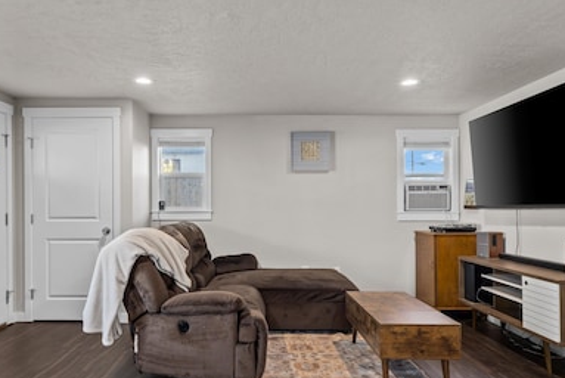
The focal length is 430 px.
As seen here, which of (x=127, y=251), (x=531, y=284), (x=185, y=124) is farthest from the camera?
(x=185, y=124)

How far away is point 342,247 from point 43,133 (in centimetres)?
359

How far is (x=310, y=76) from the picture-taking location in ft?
12.2

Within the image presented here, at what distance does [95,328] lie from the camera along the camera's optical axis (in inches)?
106

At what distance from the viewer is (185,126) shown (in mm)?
5138

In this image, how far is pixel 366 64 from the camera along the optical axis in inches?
136

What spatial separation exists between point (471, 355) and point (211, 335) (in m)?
2.16

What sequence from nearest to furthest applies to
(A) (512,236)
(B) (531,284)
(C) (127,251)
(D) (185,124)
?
(C) (127,251) → (B) (531,284) → (A) (512,236) → (D) (185,124)

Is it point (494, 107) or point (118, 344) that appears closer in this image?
point (118, 344)

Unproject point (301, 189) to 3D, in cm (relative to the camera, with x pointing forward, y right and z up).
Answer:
(527, 21, -2)

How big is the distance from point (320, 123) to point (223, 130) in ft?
3.90

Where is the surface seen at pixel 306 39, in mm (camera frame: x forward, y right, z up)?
(2890, 140, 980)

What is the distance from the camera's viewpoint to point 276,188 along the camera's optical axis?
5.24 metres

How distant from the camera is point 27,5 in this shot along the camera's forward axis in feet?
7.36

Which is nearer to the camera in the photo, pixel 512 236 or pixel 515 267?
pixel 515 267

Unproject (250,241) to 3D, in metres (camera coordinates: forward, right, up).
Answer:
(5.18, -0.42, -0.64)

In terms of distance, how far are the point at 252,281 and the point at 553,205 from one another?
254 centimetres

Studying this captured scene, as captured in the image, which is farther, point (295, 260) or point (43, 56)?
point (295, 260)

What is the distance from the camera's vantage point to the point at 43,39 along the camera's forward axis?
8.93 feet

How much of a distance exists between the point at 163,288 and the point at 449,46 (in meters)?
2.57

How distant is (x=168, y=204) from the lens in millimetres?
5111

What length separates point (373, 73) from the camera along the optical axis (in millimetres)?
3693

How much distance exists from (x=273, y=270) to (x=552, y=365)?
8.13ft
